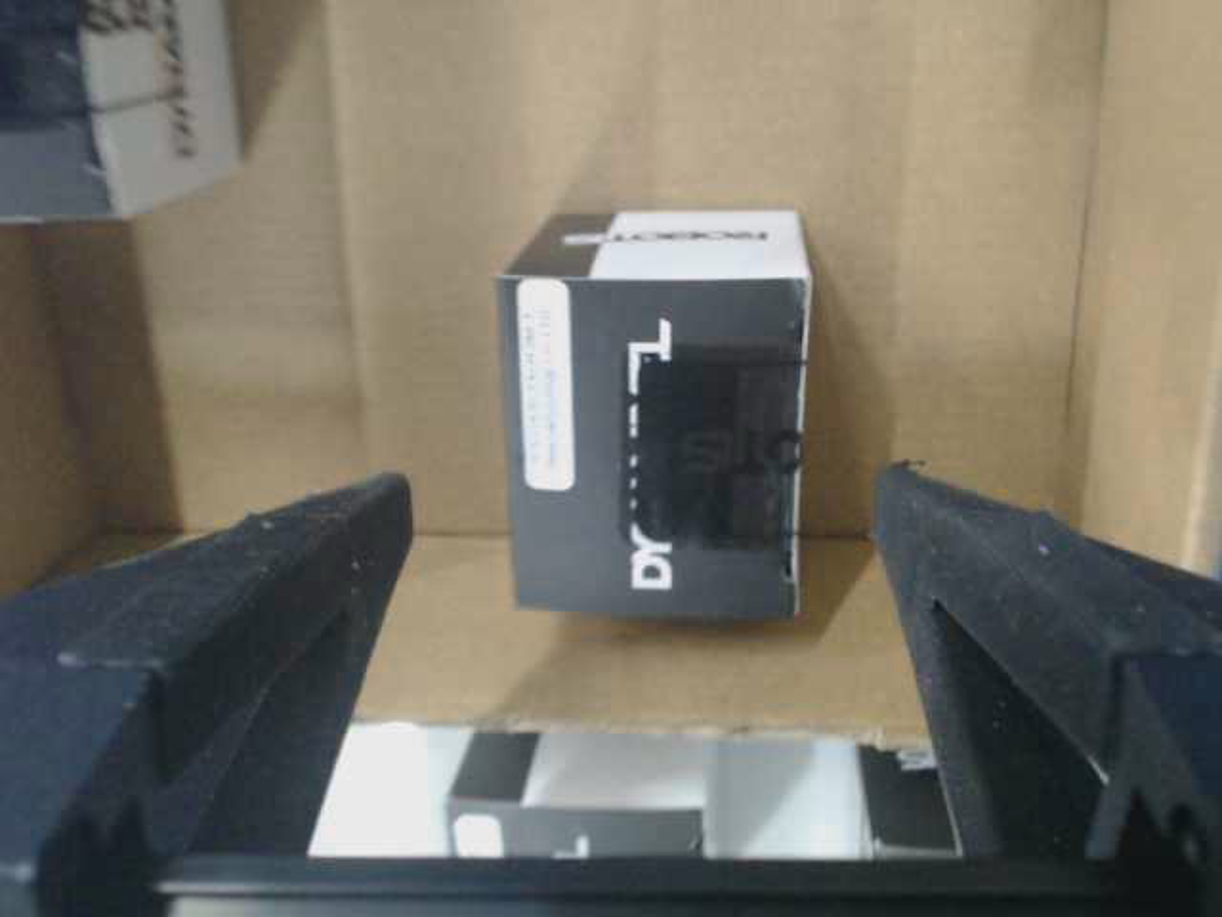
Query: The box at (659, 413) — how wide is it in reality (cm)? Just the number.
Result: 4.7
